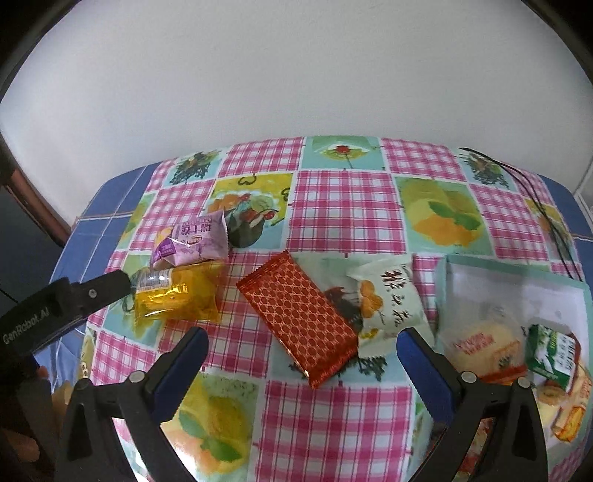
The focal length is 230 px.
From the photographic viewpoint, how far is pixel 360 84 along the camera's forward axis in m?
0.247

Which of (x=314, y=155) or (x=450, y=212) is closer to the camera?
(x=450, y=212)

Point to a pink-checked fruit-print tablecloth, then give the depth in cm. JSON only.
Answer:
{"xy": [348, 200], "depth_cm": 24.8}

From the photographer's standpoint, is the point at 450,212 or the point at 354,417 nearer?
the point at 354,417

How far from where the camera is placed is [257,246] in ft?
0.780

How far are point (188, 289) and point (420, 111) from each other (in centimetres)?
39.0

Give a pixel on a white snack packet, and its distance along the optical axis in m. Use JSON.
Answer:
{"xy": [385, 308], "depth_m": 0.169}

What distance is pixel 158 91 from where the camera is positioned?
0.867 ft

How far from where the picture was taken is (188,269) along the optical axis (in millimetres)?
190

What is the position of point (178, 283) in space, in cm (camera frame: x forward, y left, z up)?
(18.2, 10.9, -2.0)

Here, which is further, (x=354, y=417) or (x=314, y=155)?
(x=314, y=155)

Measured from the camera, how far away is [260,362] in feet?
0.590

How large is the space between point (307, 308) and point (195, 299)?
0.096 meters

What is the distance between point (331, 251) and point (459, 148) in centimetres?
31.4

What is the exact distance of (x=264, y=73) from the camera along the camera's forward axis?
0.248 metres

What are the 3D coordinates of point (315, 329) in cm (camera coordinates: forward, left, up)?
(17.9, -1.2, -5.5)

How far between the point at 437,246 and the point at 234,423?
10.08 inches

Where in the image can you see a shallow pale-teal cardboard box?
[515, 274]

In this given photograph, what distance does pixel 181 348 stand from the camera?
0.085 metres

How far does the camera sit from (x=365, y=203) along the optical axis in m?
0.243

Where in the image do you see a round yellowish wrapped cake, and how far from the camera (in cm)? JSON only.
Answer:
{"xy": [481, 341], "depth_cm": 11.3}

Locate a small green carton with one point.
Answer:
[556, 352]
